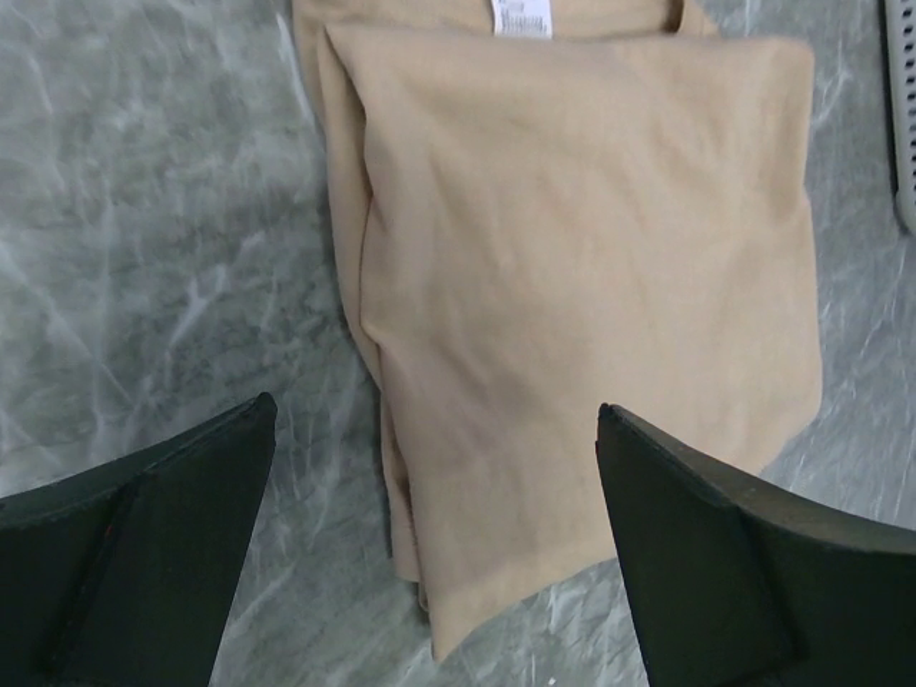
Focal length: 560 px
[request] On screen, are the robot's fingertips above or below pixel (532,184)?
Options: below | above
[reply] below
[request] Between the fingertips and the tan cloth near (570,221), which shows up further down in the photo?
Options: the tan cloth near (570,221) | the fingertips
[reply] the fingertips
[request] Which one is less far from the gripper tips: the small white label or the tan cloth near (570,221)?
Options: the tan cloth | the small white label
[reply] the tan cloth
